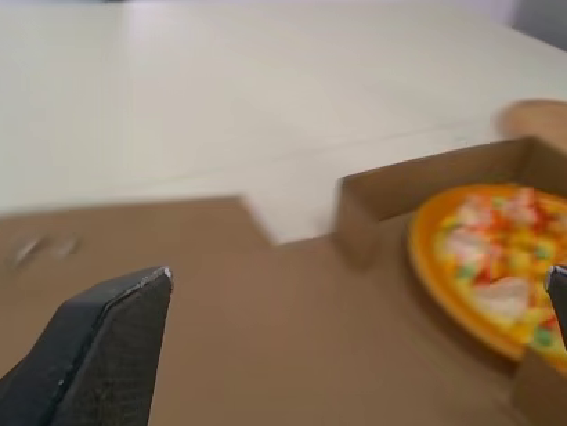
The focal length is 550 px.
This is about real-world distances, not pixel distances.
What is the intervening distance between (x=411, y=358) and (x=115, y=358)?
7.94 inches

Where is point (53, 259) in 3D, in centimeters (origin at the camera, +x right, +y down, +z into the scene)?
(-11.5, 2.3, 28.0)

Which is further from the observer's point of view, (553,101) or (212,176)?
(553,101)

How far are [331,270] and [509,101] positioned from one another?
0.392 metres

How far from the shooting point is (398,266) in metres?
0.308

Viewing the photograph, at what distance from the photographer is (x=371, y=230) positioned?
11.74 inches

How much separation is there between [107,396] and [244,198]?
0.283 m

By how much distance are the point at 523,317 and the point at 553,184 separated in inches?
6.52

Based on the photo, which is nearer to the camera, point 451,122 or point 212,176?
point 212,176

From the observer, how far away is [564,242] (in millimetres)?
322

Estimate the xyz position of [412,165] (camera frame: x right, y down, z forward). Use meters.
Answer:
(0.082, -0.030, 0.343)

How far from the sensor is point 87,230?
0.304 m

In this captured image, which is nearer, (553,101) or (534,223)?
(534,223)

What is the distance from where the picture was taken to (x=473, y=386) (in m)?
0.241

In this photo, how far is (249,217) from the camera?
33.4cm

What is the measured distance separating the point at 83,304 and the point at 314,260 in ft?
0.758

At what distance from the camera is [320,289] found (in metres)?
0.284

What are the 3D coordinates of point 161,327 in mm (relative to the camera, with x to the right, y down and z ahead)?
(-21, 20, 97)

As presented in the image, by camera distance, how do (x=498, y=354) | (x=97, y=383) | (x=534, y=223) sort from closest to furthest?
(x=97, y=383) → (x=498, y=354) → (x=534, y=223)

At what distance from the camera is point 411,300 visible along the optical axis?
0.285m

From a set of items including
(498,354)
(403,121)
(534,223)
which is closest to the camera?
(498,354)

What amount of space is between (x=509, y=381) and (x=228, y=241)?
16.3cm

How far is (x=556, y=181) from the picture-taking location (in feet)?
1.266
